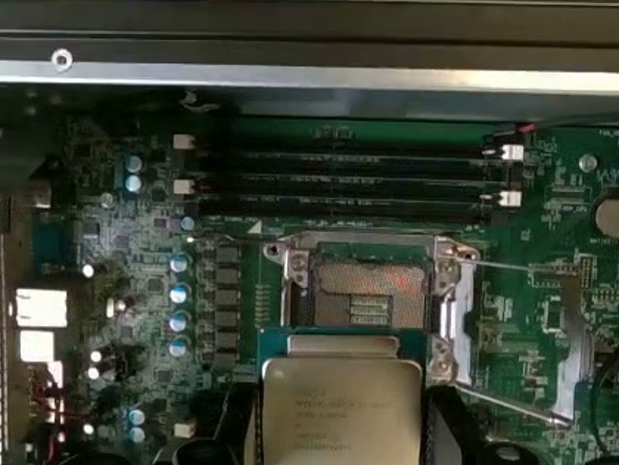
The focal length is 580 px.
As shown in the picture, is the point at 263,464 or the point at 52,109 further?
the point at 52,109

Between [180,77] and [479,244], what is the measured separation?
0.624 feet

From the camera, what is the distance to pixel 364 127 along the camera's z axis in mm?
275

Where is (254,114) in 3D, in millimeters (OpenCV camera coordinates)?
(-27, -57, 278)

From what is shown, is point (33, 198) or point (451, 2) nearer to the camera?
point (451, 2)

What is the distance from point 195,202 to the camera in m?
0.264

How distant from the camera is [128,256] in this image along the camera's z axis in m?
0.286

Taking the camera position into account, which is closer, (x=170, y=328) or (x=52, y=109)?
(x=52, y=109)

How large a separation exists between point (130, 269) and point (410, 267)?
0.449 ft

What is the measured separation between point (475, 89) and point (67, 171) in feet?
0.726

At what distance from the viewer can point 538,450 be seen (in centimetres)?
28.5

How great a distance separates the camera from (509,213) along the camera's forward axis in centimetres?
27.5

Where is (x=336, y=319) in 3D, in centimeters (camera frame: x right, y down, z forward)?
(1.3, 4.2, 27.8)

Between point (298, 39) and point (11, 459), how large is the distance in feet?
0.794

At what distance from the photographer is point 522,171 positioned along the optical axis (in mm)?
259

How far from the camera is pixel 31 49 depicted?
0.129 meters

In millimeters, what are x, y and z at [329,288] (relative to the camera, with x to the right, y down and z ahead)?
(9, 26, 276)

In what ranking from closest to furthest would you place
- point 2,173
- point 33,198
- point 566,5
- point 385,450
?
point 566,5 < point 385,450 < point 2,173 < point 33,198

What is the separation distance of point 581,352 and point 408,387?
10.9 centimetres

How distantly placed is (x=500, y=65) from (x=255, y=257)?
179mm

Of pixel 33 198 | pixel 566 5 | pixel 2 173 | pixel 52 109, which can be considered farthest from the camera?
pixel 33 198

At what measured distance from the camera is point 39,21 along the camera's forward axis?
128mm

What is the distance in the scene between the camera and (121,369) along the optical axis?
28.1 centimetres
